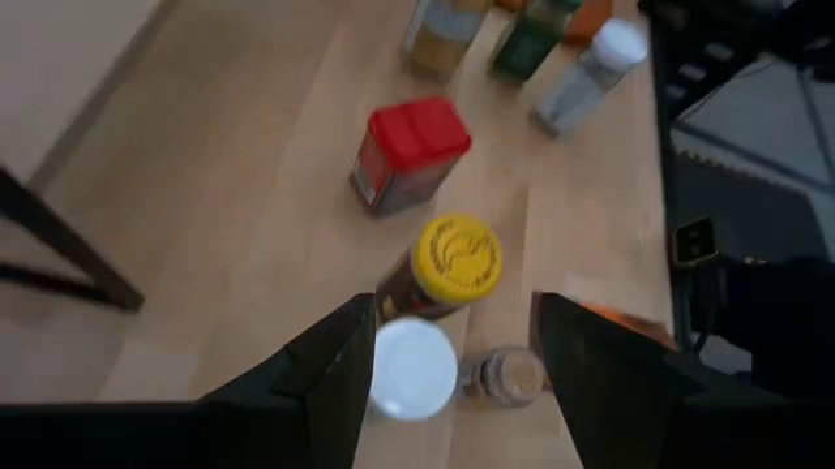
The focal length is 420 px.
If the two objects were slid sideways until they lined up along the camera's line of sight, which would block the other from view, the yellow lid or the white-lidded jar seen at (616, 52)?
the yellow lid
If objects in the photo were listed from top to bottom, which of the yellow lid or the white-lidded jar seen at (616, 52) would come later?
the yellow lid
A person faces the camera. To push the yellow lid toward the white-lidded jar seen at (616, 52), which way should they slide it, their right or left?
left
If a sensor reports each object's distance from the lens in meters, which reading would be higher, the white-lidded jar seen at (616, 52) or the yellow lid?
the white-lidded jar
Suppose this picture is shown in a mirrored, selfie-style preview. Does the yellow lid appear on the left or right side of the white-lidded jar seen at (616, 52)?
right
